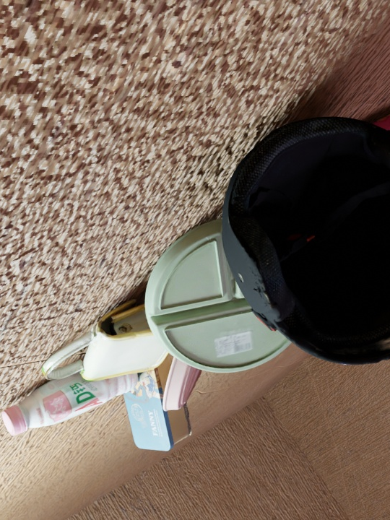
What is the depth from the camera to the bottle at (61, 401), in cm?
99.9
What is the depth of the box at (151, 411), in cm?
109.8
